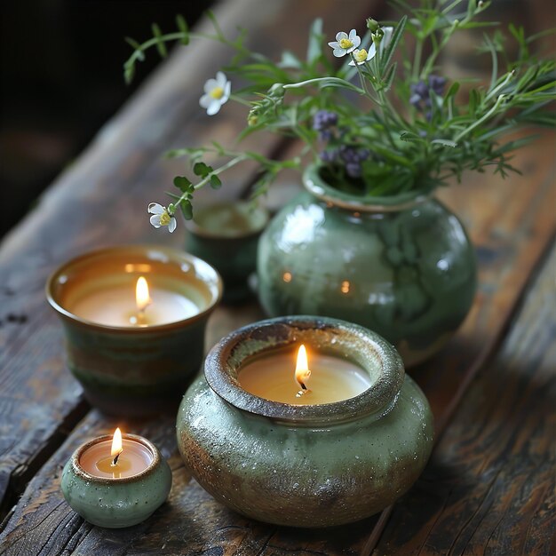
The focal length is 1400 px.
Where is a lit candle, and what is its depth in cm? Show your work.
Position in the image: (133, 323)
Edges: (126, 416), (140, 245)
Size in pixels = √((140 - 126)² + (416 - 245)²) = 172 px
Physical size ≈ 8.8 cm
Depth = focal length · physical size / size in pixels = 1400 · 8.8 / 172 = 71.6 cm
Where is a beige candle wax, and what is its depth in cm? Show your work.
Position in the image: (304, 378)
Edges: (238, 377), (371, 382)
Size in pixels = √((371 - 238)² + (382 - 377)²) = 133 px
Physical size ≈ 6.3 cm
Depth = focal length · physical size / size in pixels = 1400 · 6.3 / 133 = 66.3 cm
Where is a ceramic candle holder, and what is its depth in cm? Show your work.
Position in the image: (305, 437)
Edges: (177, 426), (431, 433)
Size in pixels = √((431 - 177)² + (433 - 426)²) = 254 px
Physical size ≈ 11.1 cm
Depth = focal length · physical size / size in pixels = 1400 · 11.1 / 254 = 61.2 cm
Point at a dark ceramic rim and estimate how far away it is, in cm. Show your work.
Position in the image: (286, 338)
Edges: (204, 363), (403, 379)
Size in pixels = √((403 - 204)² + (379 - 363)²) = 200 px
Physical size ≈ 8.9 cm
Depth = focal length · physical size / size in pixels = 1400 · 8.9 / 200 = 62.3 cm
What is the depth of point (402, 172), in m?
0.735
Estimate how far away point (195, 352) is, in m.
0.724
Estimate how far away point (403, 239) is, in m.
0.729
